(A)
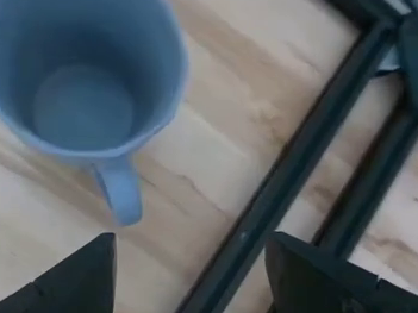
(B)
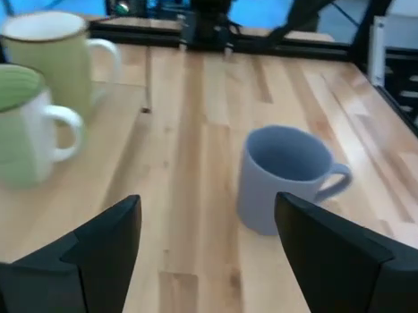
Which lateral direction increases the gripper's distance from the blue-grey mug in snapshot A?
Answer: Right.
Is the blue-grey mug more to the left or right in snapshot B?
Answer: Right.
